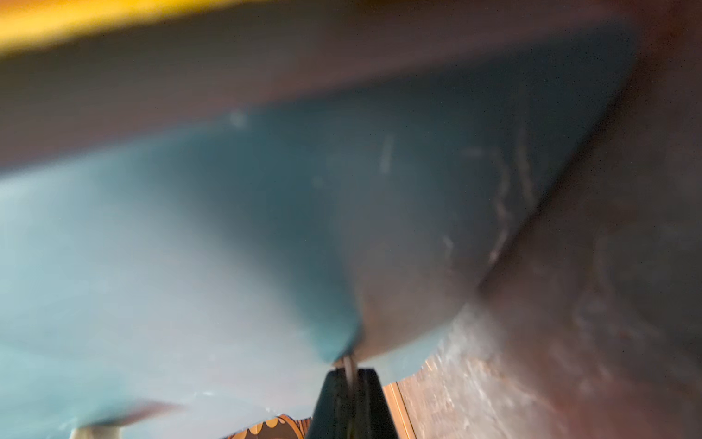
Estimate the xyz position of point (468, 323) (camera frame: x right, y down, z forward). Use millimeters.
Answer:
(38, 31, 101)

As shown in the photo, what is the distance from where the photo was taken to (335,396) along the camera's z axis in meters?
0.08

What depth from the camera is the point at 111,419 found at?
86mm

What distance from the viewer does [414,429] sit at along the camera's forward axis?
29.3 cm

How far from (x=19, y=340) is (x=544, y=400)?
3.94 inches

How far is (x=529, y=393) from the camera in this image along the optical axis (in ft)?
0.25

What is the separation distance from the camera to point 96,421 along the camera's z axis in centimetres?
8.4

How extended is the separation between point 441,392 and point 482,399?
2.16 inches

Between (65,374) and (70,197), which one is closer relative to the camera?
(70,197)

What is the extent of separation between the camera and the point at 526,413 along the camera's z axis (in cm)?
8.2

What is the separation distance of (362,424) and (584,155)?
67 millimetres

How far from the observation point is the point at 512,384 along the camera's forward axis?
0.08 m

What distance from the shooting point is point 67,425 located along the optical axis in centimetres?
8.3

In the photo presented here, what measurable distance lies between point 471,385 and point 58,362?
116mm

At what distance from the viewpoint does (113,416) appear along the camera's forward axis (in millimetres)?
84

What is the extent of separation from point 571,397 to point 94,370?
93 millimetres

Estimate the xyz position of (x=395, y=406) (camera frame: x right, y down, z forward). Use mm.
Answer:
(44, 172, 314)

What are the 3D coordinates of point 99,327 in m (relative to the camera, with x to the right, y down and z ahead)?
(-0.040, 0.016, 0.050)
